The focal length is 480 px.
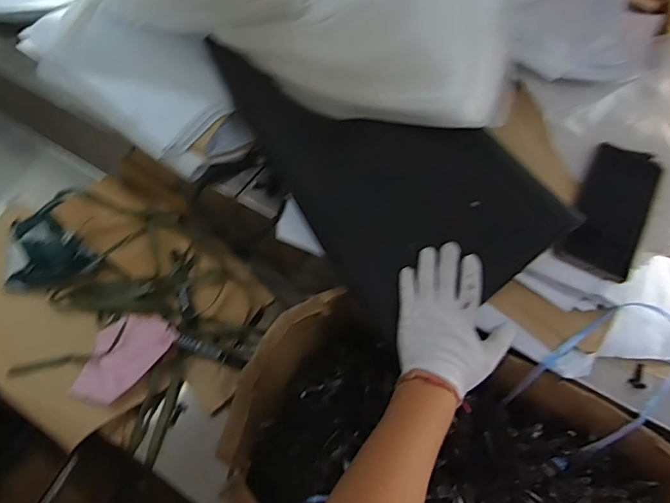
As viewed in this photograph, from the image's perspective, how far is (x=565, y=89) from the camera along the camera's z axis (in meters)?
0.584

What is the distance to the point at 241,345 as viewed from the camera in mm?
651

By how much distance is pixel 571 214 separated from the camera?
53.4cm

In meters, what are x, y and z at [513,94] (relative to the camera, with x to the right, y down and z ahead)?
(0.208, -0.186, 0.581)

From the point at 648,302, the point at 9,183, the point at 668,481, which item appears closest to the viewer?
the point at 668,481

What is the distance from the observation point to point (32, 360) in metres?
0.585

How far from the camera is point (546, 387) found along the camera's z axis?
21.57 inches

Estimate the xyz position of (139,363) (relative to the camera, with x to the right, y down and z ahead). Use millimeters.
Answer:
(-245, 140, 581)

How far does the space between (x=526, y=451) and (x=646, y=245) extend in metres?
0.259

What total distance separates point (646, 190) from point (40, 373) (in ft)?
2.483

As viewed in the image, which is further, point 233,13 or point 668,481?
point 233,13

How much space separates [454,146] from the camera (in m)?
0.571

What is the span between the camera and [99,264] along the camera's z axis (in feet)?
2.140

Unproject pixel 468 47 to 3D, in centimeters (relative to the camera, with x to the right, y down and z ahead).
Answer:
(14.9, -23.0, 54.9)

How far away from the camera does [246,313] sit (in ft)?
2.158

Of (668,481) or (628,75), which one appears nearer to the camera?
(668,481)

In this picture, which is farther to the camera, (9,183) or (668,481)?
(9,183)

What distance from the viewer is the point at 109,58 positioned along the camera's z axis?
2.026 ft

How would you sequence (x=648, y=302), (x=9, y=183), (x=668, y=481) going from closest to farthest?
(x=668, y=481)
(x=648, y=302)
(x=9, y=183)

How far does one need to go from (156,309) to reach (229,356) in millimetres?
123

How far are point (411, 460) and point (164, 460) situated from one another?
0.309 metres

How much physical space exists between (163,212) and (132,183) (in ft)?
0.270

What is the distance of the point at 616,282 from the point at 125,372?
56.9 centimetres
